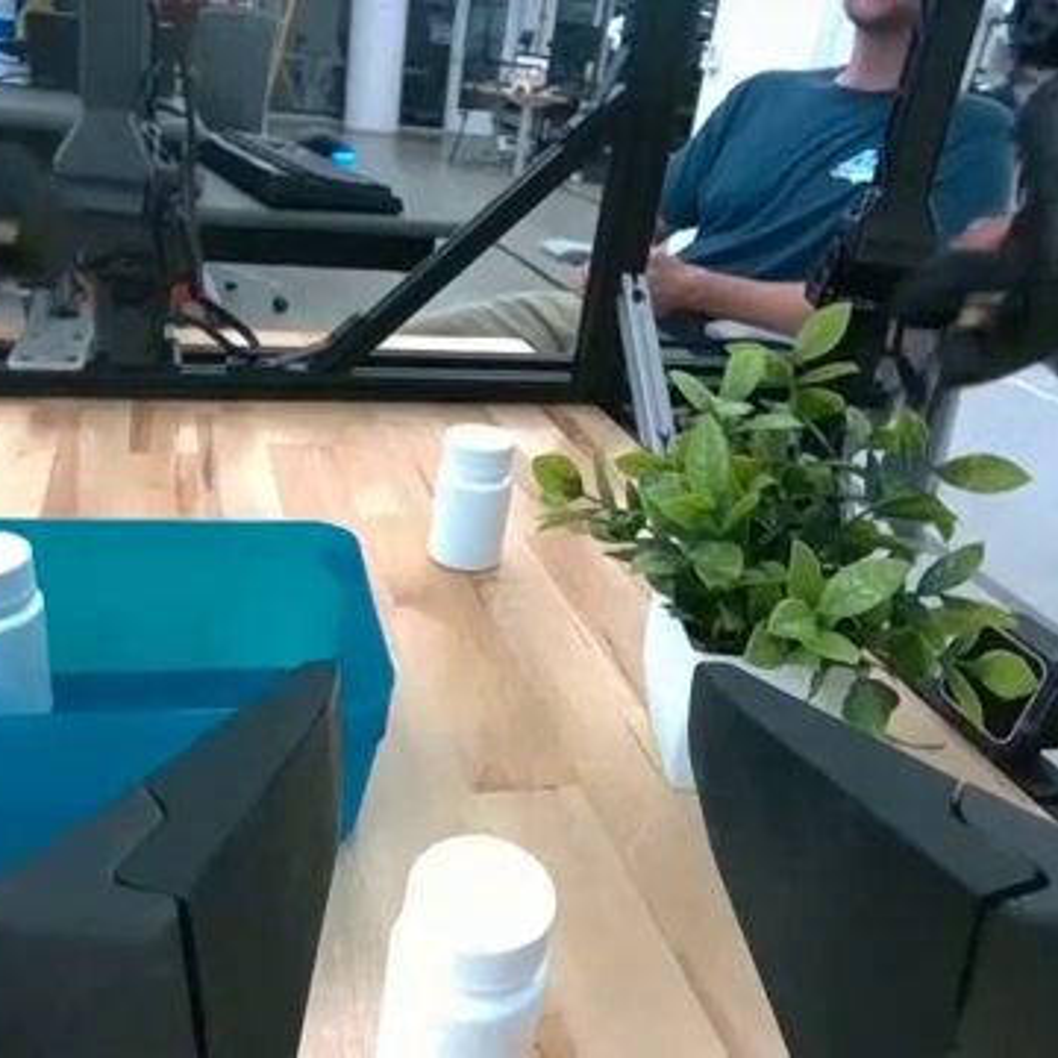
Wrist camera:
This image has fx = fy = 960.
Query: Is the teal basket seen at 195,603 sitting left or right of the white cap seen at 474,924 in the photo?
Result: left
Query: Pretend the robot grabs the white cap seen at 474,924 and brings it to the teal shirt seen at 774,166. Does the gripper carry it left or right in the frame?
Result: right
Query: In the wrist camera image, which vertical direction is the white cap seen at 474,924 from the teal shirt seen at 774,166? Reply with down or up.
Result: down
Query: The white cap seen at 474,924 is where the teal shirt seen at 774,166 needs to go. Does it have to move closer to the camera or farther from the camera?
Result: closer
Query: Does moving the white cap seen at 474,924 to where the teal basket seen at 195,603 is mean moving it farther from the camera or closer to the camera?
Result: farther
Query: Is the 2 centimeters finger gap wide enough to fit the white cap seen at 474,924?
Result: No
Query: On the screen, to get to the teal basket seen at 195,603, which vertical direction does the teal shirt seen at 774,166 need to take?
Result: down
